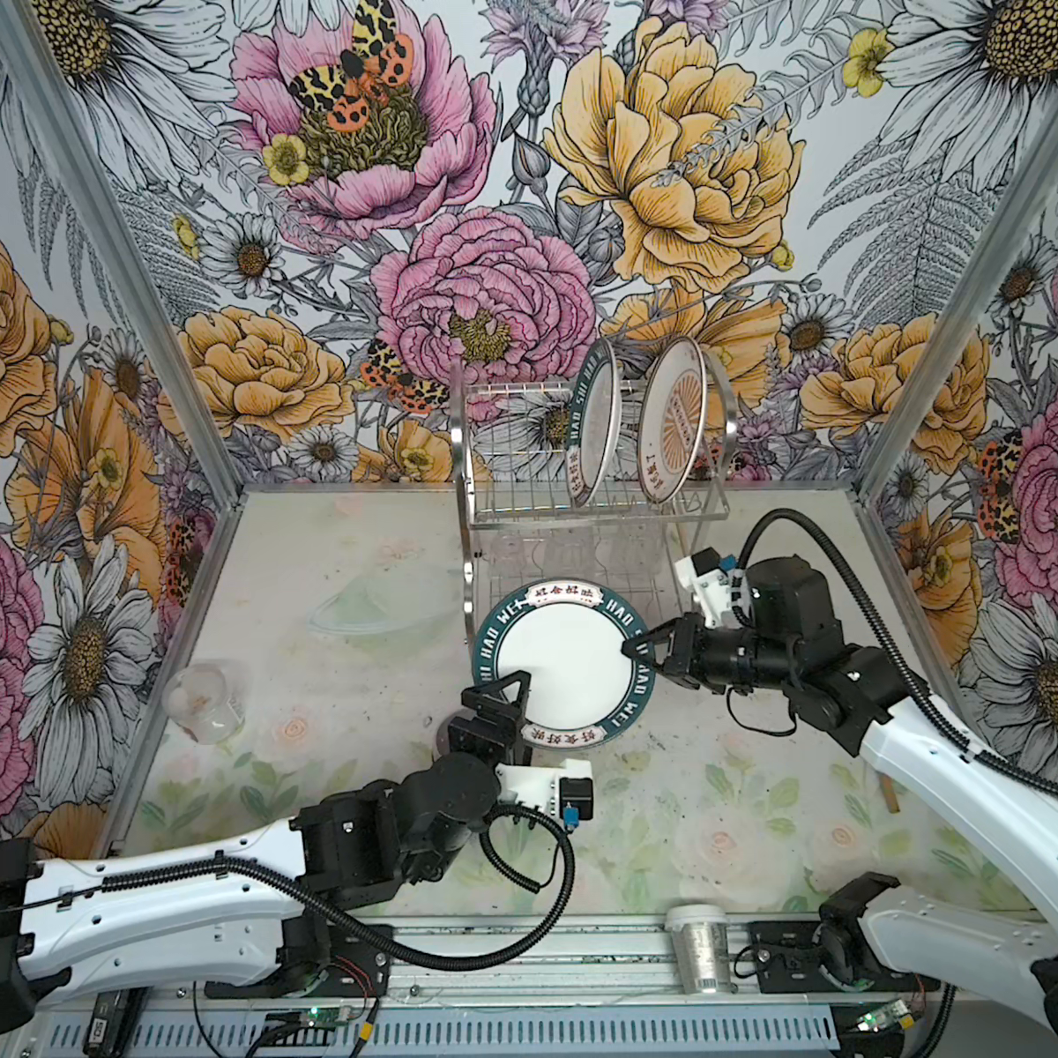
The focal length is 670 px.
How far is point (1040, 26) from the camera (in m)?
0.76
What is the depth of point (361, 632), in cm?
105.8
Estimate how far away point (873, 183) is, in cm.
89.1
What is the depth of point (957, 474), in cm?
104.8
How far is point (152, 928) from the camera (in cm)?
47.3
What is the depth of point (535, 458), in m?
1.25
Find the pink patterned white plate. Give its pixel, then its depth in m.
(668, 444), 0.859 m
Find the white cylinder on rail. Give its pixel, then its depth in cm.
(701, 949), 72.3 cm
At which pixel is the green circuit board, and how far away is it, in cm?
(316, 1017), 71.6 cm
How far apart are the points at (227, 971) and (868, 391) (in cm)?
120.3
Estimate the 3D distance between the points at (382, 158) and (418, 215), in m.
0.08
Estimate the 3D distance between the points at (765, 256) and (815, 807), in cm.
76.3
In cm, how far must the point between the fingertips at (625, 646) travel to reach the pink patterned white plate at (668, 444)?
27.4
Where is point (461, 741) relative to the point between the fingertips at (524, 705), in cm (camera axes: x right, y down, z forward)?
-6.0, 1.5, -8.4
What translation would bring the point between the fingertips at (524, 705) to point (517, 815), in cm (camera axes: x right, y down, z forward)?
-0.6, 7.2, -11.6
